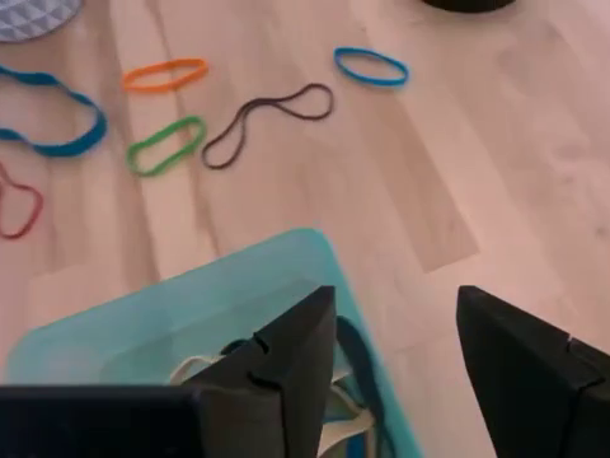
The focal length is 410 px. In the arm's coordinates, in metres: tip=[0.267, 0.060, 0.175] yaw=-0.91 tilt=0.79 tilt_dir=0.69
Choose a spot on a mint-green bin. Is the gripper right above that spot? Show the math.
Mint-green bin: at (120, 344)
Spot straight below the gripper: (381, 362)
Offset right in the picture: about -0.179 m
Offset up in the picture: about 0.017 m
Picture right, in the arm's axes = (cos(yaw), sin(yaw)) = (cos(-0.91), sin(-0.91)) = (0.614, -0.790)
Picture up, in the arm's axes = (-sin(yaw), cos(yaw)) = (0.790, 0.614)
Move = offset right * picture right + offset up * picture up = -0.179 * (0.614, -0.790) + 0.017 * (0.790, 0.614) = (-0.096, 0.152) m
Goal = tip + move = (0.267, 0.060) + (-0.096, 0.152) = (0.171, 0.212) m
Distance to move = sqrt((-0.096)^2 + 0.152^2) = 0.180 m
Lined up (within 0.02 m)? 0.180 >= 0.02, so no
